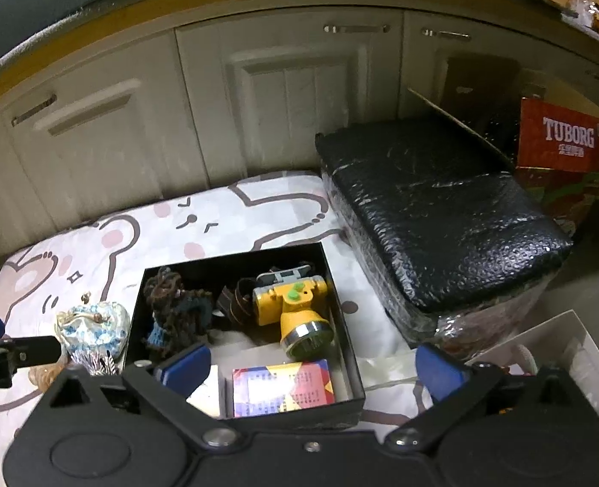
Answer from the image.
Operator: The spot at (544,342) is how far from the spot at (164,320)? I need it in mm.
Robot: 518
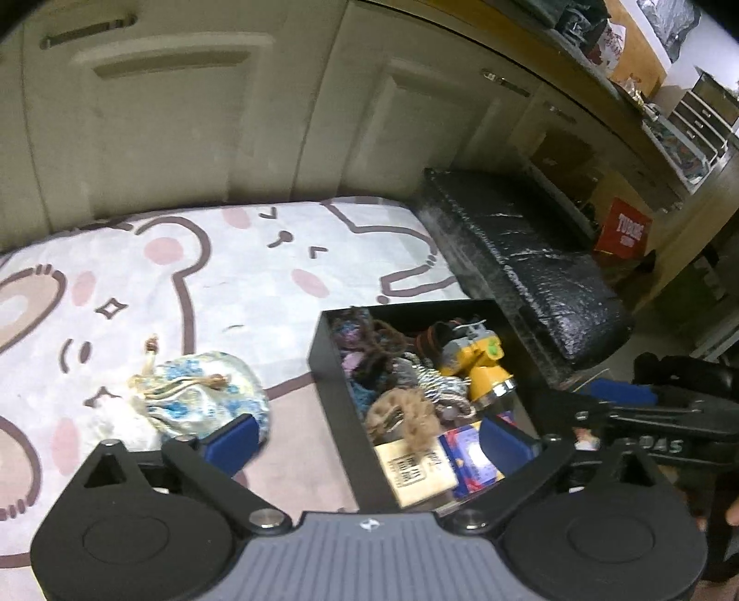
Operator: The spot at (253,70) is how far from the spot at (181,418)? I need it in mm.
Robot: 347
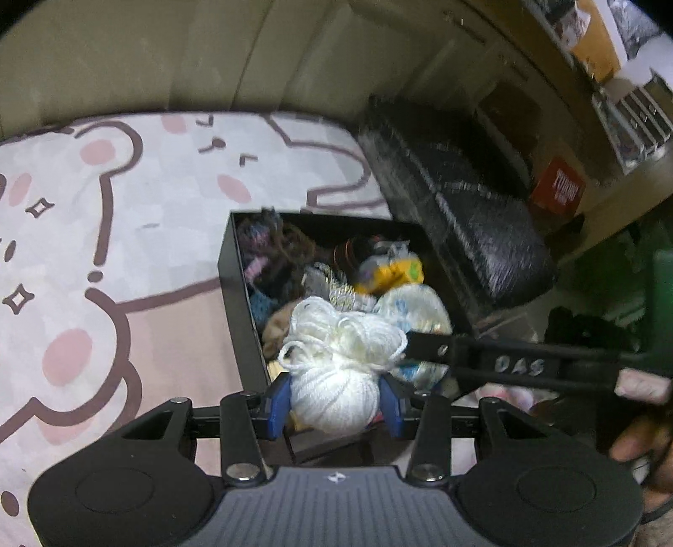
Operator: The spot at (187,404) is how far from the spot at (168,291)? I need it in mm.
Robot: 171
